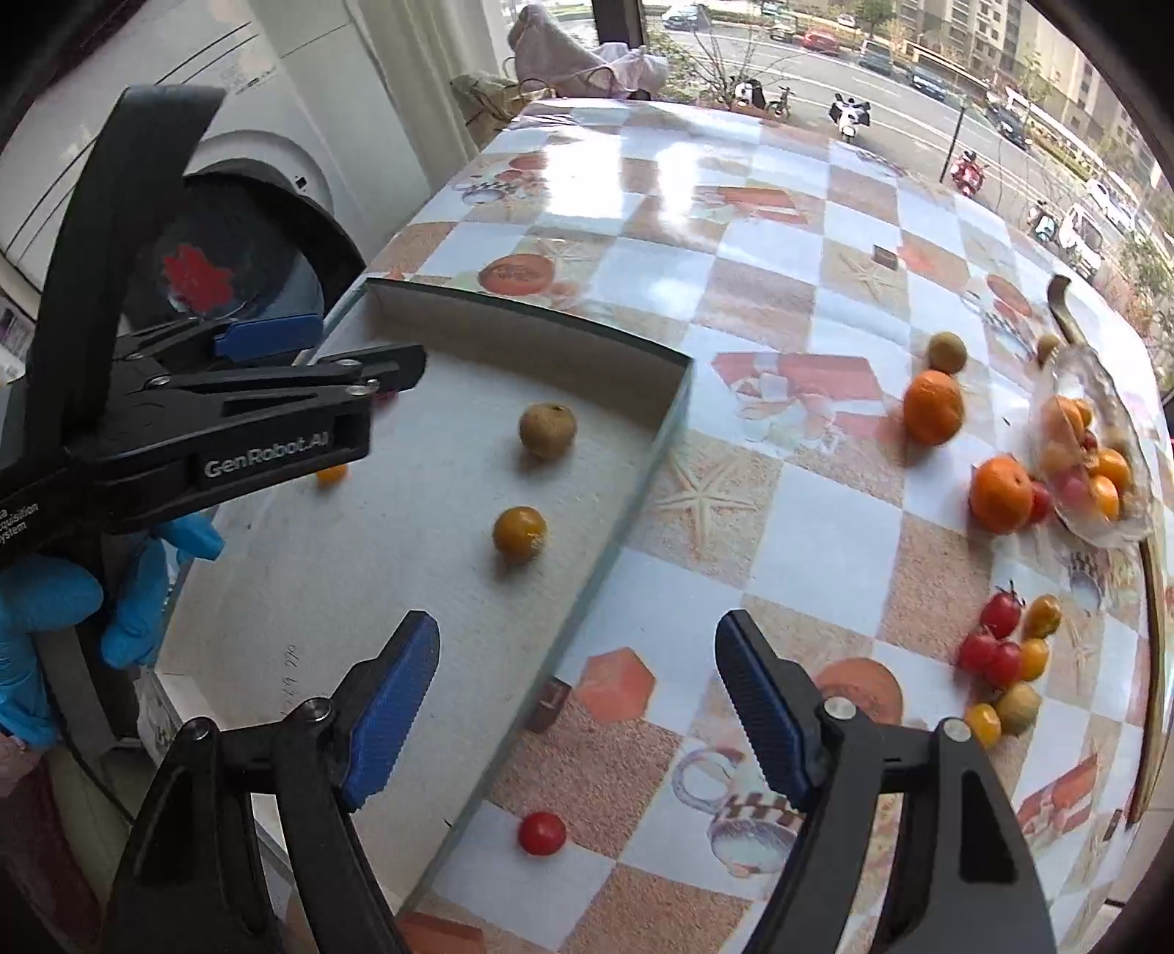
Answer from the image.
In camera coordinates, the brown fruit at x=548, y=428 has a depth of 0.190 meters.
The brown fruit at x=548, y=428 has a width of 0.025 meters.
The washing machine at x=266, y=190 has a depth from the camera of 0.326 meters.
